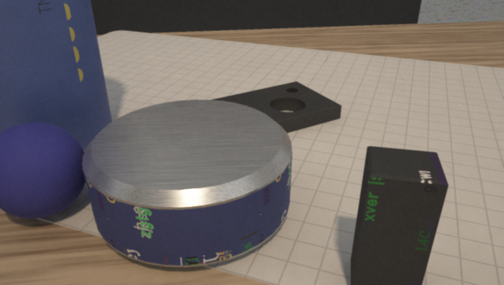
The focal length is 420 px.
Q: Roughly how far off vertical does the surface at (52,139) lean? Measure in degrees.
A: ~54°
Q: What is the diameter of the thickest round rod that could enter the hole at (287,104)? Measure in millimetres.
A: ~22 mm
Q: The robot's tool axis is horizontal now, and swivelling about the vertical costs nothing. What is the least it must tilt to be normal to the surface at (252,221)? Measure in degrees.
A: ~0°
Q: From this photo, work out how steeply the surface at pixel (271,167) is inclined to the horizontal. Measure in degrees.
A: ~45°
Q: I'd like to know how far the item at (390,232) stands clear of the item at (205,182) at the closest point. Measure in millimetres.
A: ~30 mm
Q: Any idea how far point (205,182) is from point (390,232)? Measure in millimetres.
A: ~62 mm
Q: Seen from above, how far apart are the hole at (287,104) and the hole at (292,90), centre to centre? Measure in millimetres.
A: ~24 mm
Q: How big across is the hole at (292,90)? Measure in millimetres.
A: ~8 mm
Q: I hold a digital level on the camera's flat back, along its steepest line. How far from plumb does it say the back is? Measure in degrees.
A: ~29°
